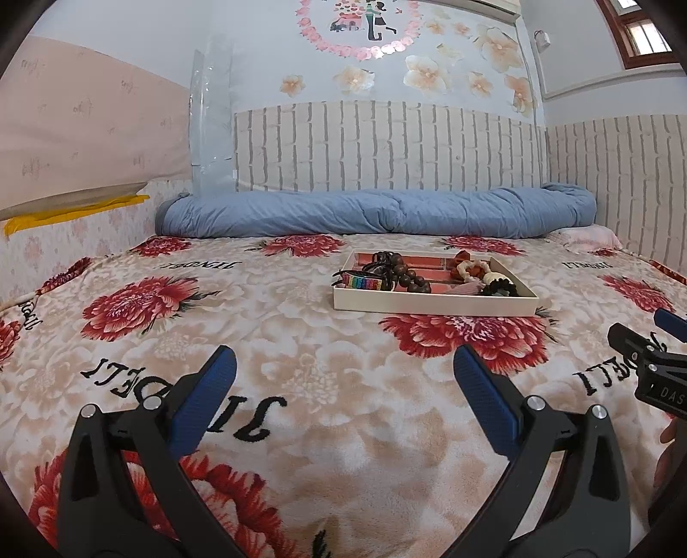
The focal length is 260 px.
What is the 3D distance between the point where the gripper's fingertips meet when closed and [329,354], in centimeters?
16.9

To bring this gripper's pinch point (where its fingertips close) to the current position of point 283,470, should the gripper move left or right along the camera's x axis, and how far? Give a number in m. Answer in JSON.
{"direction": "left", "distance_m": 0.042}

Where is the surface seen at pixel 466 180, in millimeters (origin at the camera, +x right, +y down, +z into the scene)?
(662, -503, 1258)

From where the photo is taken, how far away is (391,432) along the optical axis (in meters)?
0.185

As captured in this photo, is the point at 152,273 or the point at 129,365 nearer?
the point at 129,365

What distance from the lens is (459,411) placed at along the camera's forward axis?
0.646ft

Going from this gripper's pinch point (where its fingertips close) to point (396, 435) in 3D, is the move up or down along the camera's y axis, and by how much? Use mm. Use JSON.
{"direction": "down", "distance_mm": 94}

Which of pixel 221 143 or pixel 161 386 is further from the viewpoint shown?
pixel 221 143

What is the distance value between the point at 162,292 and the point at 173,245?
536 mm

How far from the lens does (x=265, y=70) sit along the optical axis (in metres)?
1.082

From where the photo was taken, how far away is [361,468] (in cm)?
15.1

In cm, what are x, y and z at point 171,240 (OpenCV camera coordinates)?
(-69.8, -13.5, 90.9)

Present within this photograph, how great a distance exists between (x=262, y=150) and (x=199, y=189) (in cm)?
41.4

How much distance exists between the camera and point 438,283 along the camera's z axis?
483 millimetres

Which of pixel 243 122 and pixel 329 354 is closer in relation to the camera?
pixel 329 354

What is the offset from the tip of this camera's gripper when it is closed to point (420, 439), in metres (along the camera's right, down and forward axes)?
(0.061, 0.096, 0.043)

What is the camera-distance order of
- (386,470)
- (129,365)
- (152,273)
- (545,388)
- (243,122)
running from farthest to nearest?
(243,122)
(152,273)
(129,365)
(545,388)
(386,470)

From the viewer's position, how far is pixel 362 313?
380mm

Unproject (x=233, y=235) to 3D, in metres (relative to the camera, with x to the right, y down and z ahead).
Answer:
(-0.413, -0.141, 0.931)

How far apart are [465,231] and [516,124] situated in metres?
0.934

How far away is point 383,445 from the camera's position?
0.171 m

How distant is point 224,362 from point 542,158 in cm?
181.4

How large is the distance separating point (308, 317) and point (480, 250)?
576 millimetres

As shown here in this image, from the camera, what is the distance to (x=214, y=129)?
1177 mm

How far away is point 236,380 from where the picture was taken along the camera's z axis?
238 mm

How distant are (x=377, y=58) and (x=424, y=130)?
0.481 meters

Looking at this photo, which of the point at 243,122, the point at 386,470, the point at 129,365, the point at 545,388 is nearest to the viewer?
the point at 386,470
